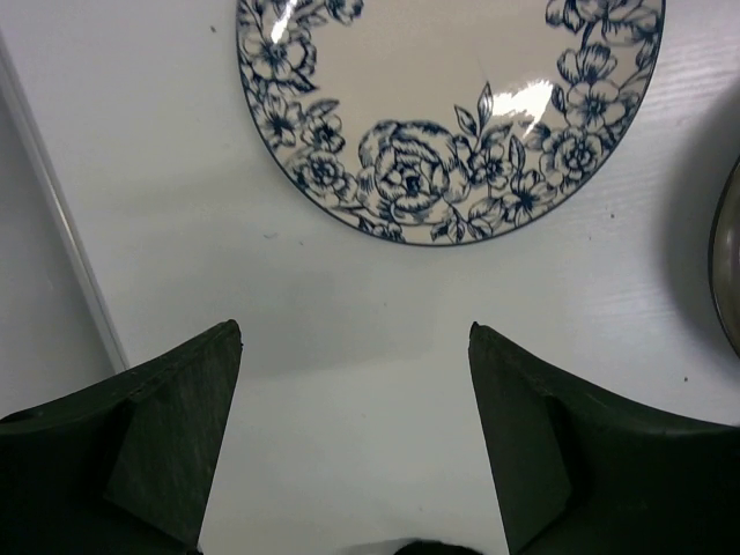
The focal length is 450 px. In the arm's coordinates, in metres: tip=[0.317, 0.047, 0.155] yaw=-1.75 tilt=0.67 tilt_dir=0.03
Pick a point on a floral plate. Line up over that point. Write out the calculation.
Floral plate: pixel (435, 121)
Going straight down, the gripper lands at: (398, 258)
Error right in the image ≈ 0.022 m
Error up in the image ≈ 0.081 m
Image right, in the arm's axes = (cos(yaw), sin(yaw)) = (cos(-1.75), sin(-1.75)) = (-0.178, -0.984)
Image up, in the arm's axes = (-sin(yaw), cos(yaw)) = (0.984, -0.178)
Move = error right × image right + error up × image up = 0.022 × (-0.178, -0.984) + 0.081 × (0.984, -0.178) = (0.076, -0.036) m
New position = tip + move = (0.317, 0.047) + (0.076, -0.036) = (0.393, 0.011) m
Length of the move = √(0.076² + (-0.036)²) = 0.084 m
Already lined up (within 0.02 m)? 0.084 ≥ 0.02, so no
